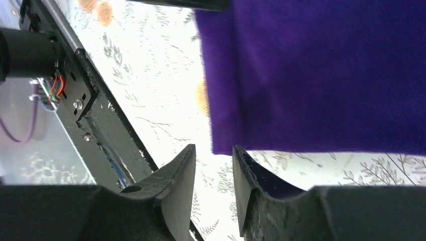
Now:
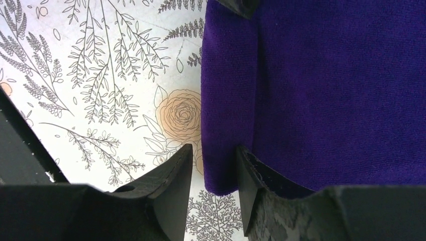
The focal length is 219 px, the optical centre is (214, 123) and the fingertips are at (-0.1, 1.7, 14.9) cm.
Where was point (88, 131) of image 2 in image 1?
[157, 119]
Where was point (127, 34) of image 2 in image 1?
[168, 47]
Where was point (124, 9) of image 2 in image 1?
[164, 33]
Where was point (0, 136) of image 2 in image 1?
[117, 129]
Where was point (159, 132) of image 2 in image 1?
[196, 112]
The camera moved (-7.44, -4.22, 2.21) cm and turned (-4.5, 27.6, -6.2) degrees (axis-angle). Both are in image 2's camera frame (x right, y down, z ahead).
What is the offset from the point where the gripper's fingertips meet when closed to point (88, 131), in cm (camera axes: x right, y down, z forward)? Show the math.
In image 1: (157, 119)
Lens distortion: small
With the camera's turn undone = (157, 119) rotated by (4.5, -27.6, 6.2) degrees = (17, 82)
Shift in x = 17 - 88 = -71 px
Pixels from centre = 17 - 214 = -197 px
Depth = (focal length × move right - pixels from centre × move ahead) / shift = (219 × (-7.44) - (-197) × 2.21) / (-71) = (-1629.36 - (-435.37)) / (-71) = -1193.99 / (-71) = 16.8 cm
Right of the camera ≈ -9.8 cm
Down from the camera ≈ 0.7 cm
From the fingertips = (right, down, depth) - fingertips = (-9.8, 0.7, 16.8) - (-0.1, 1.7, 14.9) = (-9.7, -1.0, 1.9) cm
Between the fingers? no
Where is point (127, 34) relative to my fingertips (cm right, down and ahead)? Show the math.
In image 1: (168, 47)
Lens distortion: small
With the camera's turn undone = (168, 47) rotated by (4.5, -27.6, 6.2) degrees = (43, -9)
Shift in x = 43 - 127 = -84 px
Pixels from centre = 43 - 214 = -171 px
Depth = (focal length × move right - pixels from centre × move ahead) / shift = (219 × (-7.44) - (-171) × 2.21) / (-84) = (-1629.36 - (-377.91)) / (-84) = -1251.45 / (-84) = 14.9 cm
Right of the camera = (x - centre x) × depth / focal length = (127 - 214) × 14.9 / 219 = -5.9 cm
Down from the camera = (y - centre y) × depth / focal length = (34 - 123) × 14.9 / 219 = -6.1 cm
From the fingertips = (right, down, depth) - fingertips = (-5.9, -6.1, 14.9) - (-0.1, 1.7, 14.9) = (-5.8, -7.8, 0.0) cm
Between the fingers? no
